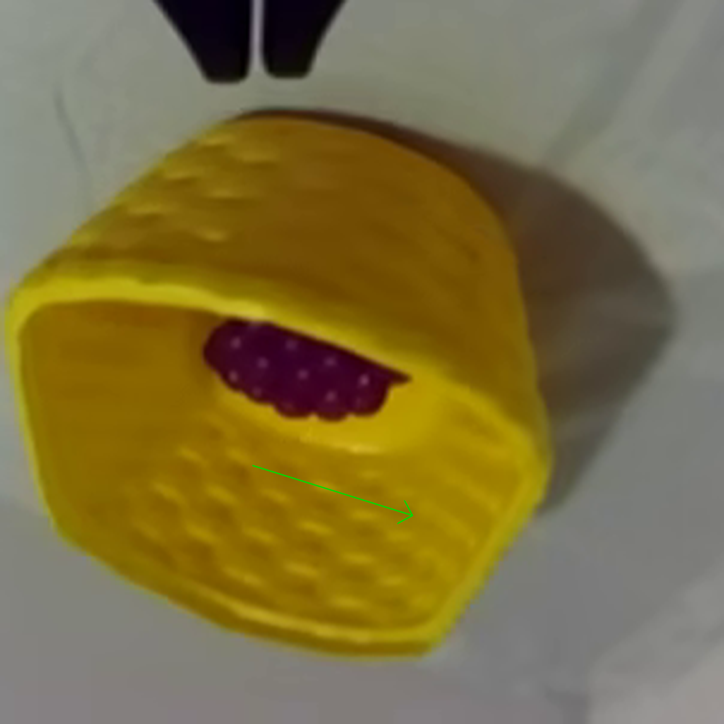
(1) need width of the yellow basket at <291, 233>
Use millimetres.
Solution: Around 182 millimetres across.
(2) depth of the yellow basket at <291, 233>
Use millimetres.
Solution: Roughly 287 millimetres.
